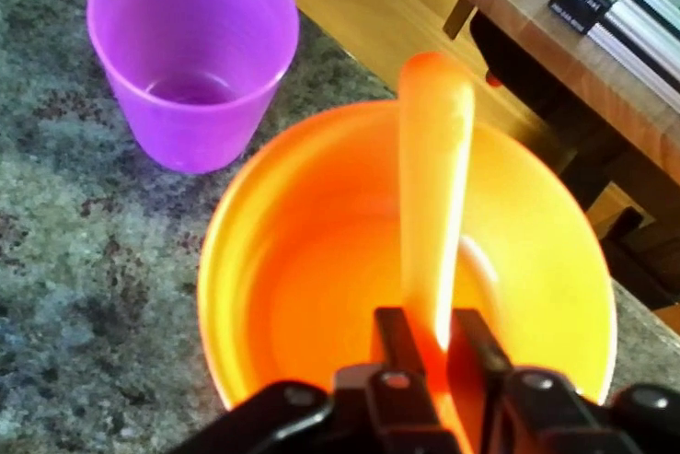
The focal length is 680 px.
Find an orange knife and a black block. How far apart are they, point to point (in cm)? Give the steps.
Orange knife: at (435, 170), depth ≈ 16.5 cm
Black block: at (578, 3), depth ≈ 50.2 cm
Offset in the image plane ≈ 25.0 cm
Depth offset = 50.2 - 16.5 = 33.7 cm
Straight-line distance = √(offset in the image plane² + depth offset²) = √(25.0² + 33.7²) = 42.0 cm
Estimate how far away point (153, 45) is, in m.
0.301
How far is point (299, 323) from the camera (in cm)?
22.3
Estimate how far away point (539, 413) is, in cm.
11.5
